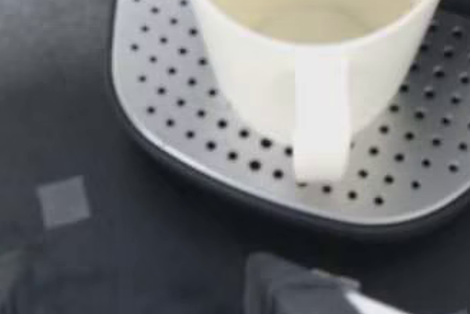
Does the handle stretch wider than 3 cm? True or false?
False.

